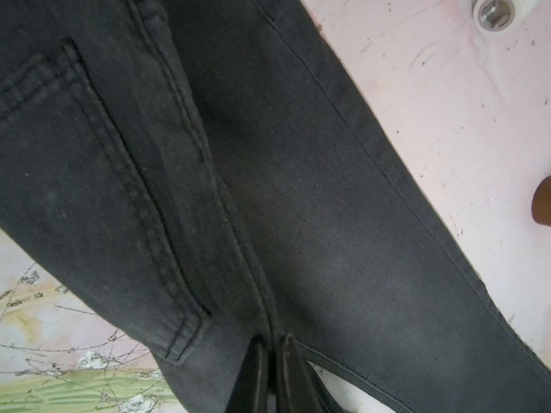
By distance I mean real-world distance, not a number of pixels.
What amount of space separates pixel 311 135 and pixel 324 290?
13.1 cm

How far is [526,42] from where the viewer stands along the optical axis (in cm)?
27.0

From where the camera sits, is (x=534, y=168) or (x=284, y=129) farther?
(x=534, y=168)

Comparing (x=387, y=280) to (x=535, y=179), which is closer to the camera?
(x=387, y=280)

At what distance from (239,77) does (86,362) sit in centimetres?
22.8

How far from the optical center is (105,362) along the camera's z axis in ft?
0.674

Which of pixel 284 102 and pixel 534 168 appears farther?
pixel 534 168

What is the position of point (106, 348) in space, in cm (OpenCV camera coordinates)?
(-12.8, 10.0, 20.4)

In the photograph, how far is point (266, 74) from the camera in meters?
0.198

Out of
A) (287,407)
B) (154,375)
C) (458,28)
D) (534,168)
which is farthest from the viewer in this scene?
(534,168)

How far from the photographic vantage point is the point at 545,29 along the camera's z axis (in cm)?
27.5

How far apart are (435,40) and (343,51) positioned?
9.4 centimetres

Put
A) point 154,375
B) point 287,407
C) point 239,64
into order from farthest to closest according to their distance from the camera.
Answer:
1. point 154,375
2. point 239,64
3. point 287,407

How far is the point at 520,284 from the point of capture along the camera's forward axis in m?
0.338

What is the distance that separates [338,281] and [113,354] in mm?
192

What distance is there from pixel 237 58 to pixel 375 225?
180mm

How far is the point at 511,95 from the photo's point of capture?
0.277m

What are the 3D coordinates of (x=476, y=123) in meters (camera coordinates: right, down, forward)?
(0.202, -0.079, 0.270)

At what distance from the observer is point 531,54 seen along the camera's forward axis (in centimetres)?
27.5

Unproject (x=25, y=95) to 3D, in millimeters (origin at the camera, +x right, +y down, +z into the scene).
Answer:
(-100, -42, 105)

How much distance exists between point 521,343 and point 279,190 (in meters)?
0.394

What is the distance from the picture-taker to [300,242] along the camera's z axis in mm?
233

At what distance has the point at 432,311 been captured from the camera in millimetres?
298
